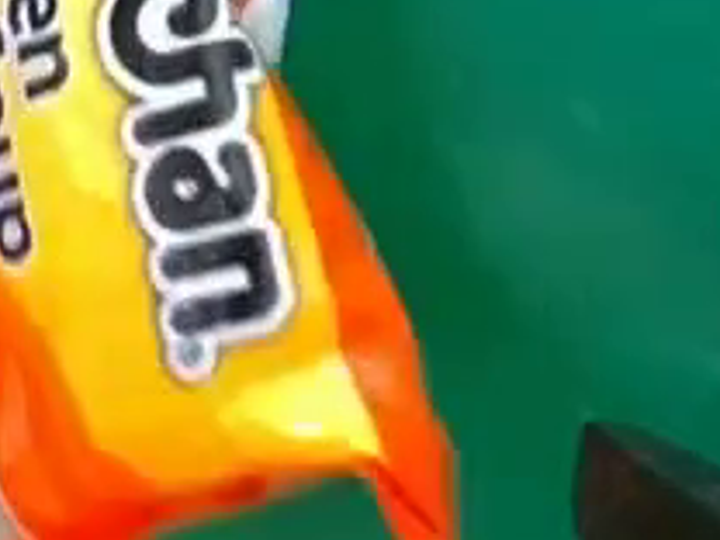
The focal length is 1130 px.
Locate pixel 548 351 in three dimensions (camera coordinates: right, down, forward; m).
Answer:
(0.021, 0.009, 0.135)

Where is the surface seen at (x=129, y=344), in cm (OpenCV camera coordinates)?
(-2.4, 0.8, 11.5)

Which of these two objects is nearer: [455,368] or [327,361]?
[327,361]

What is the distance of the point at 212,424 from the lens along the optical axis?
0.372 ft

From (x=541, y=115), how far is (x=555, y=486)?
0.04m

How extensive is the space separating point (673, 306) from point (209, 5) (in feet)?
0.20

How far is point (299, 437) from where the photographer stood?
111mm

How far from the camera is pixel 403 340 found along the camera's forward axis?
0.384 feet

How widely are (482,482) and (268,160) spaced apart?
0.05 metres

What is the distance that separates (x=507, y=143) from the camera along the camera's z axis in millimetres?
138

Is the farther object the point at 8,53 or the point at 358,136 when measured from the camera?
the point at 358,136

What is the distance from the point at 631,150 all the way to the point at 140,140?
5.5 cm

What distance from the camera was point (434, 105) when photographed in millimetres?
142

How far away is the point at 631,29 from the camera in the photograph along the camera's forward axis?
5.20 inches

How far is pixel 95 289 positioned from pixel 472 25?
2.23 inches

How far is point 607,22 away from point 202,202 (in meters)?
0.05

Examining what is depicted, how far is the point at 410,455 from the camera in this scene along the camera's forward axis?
0.11m

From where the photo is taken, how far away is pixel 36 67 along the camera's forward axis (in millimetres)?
119

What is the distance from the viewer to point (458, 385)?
0.14 metres

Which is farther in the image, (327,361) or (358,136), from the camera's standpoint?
(358,136)

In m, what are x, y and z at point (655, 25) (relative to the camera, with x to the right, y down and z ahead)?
(0.032, -0.027, 0.131)
